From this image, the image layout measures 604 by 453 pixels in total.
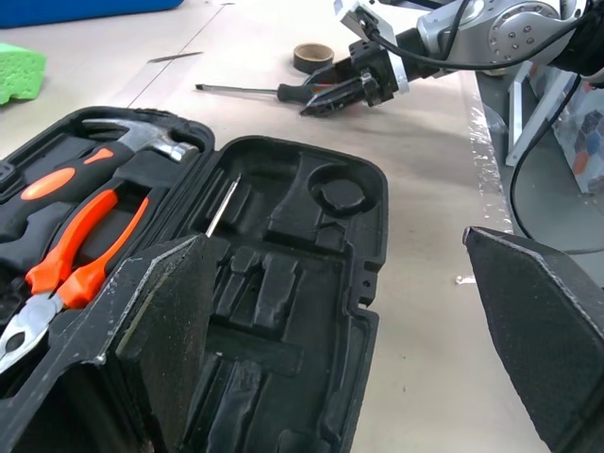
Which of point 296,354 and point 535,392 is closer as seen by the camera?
point 535,392

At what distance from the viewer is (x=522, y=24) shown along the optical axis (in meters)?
0.292

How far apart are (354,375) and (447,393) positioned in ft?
0.197

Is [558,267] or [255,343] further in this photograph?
[255,343]

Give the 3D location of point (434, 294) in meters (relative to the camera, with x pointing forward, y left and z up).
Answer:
(0.248, -0.090, -0.046)

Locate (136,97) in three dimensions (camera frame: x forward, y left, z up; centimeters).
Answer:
(40.2, 17.8, 14.0)

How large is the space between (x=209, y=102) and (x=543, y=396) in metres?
0.395

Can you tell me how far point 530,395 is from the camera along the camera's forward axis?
73 mm

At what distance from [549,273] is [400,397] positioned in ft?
0.516

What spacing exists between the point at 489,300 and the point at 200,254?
71 mm

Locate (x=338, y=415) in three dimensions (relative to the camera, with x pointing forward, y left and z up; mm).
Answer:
(178, -18, -92)

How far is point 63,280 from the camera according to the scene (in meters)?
0.208

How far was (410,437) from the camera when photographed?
18.9 cm

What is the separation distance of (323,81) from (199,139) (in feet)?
0.519

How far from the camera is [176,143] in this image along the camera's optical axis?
0.302m

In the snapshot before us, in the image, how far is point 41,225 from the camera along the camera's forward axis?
23.0cm

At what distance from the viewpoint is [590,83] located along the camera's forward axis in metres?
0.327

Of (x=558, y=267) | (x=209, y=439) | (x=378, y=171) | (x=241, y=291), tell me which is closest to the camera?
(x=558, y=267)

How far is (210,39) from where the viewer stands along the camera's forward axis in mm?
505

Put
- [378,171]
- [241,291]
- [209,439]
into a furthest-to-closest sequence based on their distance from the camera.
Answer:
[378,171], [241,291], [209,439]

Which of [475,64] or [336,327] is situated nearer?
[336,327]

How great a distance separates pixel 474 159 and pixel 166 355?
0.358 metres

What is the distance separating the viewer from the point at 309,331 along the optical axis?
0.212m
